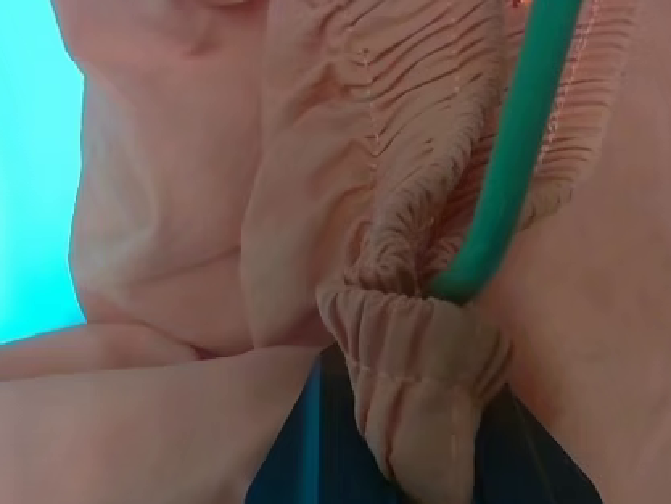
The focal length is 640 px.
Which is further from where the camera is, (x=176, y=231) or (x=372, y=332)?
(x=176, y=231)

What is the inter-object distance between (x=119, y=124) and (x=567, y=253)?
7.8 centimetres

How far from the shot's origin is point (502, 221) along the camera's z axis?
0.261 feet

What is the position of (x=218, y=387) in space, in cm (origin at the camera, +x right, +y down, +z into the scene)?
(-1.8, 2.1, 9.8)

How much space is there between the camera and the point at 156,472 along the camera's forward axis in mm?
93

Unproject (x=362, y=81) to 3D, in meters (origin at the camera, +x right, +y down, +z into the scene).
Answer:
(0.004, -0.025, 0.096)

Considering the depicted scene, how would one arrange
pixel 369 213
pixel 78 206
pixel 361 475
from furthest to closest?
pixel 78 206, pixel 369 213, pixel 361 475

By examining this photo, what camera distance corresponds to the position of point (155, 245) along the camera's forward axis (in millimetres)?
110

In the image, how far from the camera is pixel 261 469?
64 millimetres

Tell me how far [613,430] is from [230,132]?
0.263 ft

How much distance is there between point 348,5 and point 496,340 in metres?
0.06

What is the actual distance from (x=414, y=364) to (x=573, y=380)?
0.149 ft

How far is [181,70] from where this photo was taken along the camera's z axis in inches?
4.30

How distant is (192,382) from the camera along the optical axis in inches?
3.95

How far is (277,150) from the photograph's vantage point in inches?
3.96

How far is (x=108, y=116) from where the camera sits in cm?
11.4

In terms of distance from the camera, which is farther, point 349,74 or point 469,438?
point 349,74

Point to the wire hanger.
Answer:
[522, 132]
